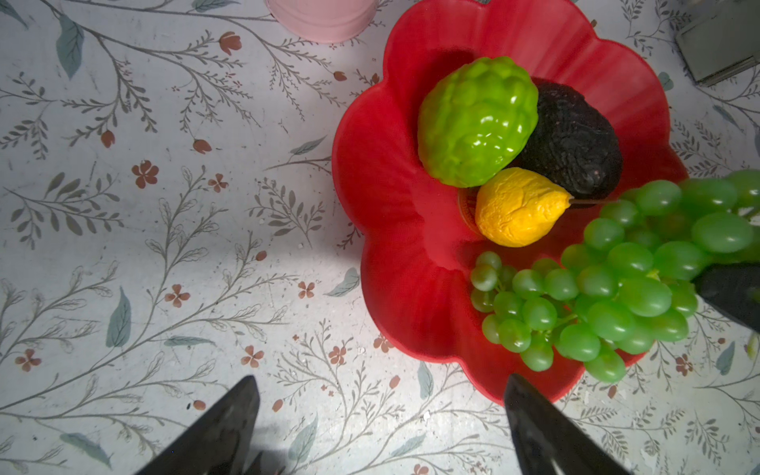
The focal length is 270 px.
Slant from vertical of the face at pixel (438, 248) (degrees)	89
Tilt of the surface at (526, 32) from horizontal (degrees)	52
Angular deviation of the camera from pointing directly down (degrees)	10
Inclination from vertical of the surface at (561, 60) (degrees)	36
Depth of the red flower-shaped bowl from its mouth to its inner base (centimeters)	5
